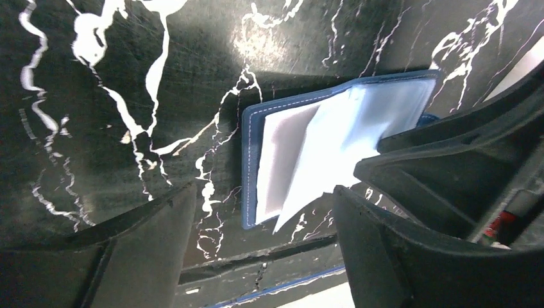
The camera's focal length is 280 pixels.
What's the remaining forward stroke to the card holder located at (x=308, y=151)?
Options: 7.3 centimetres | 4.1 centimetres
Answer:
4.1 centimetres
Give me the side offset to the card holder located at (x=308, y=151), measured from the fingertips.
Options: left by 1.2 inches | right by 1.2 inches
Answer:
right by 1.2 inches
